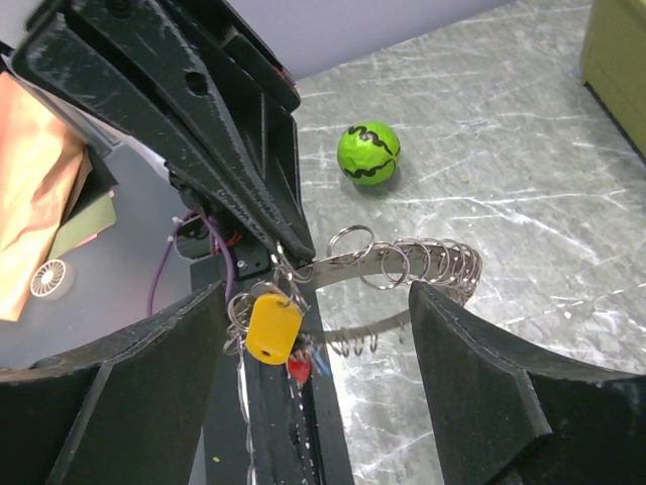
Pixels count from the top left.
1. Left or right of the claw is the yellow key?
left
2. Relative to where the hand is now, is the black squiggle seen at (359, 172) left or right?
right
3. Before grasping the green ball, does the gripper need to go left? Yes or no?
no
4. Is the green ball beyond where the jaws end up after a 40 centimeters advance along their pointing direction? Yes or no?
no
5. how far do the fingers have to go forward to get to the black squiggle seen at (359, 172)
Use centimeters. No need to be exact. Number only.
31
